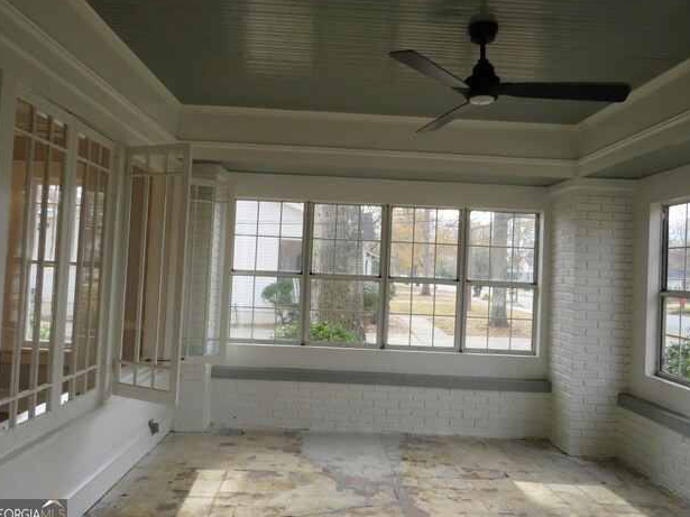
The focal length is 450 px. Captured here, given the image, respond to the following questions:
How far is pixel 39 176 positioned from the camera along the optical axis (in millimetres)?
3385

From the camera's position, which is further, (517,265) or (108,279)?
(517,265)

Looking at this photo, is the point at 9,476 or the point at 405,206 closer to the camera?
the point at 9,476

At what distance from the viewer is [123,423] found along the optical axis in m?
3.33

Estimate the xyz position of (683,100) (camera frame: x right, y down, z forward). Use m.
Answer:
(2.20, -1.03, 2.93)

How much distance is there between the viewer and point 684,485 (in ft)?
10.7

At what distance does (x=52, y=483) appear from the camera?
2.45 m

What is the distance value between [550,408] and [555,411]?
0.10 metres

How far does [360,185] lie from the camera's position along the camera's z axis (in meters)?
4.47

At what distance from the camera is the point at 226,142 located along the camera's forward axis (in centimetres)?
402

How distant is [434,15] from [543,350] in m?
3.33

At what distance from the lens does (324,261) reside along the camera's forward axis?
456 centimetres

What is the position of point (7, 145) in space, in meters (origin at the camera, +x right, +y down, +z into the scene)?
(-1.52, -0.51, 2.04)

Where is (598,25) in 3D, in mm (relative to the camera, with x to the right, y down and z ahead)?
(1397, -1285, 2485)

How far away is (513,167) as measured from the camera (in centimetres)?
408

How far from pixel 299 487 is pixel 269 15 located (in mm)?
3027

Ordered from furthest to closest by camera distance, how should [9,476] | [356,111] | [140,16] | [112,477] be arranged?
[356,111], [112,477], [140,16], [9,476]

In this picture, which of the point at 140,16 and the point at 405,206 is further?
the point at 405,206

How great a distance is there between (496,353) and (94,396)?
349 centimetres

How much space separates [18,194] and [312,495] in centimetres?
321

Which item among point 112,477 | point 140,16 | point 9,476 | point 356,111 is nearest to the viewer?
point 9,476

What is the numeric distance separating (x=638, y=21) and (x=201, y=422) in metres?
4.39

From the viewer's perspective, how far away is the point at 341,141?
4.03m
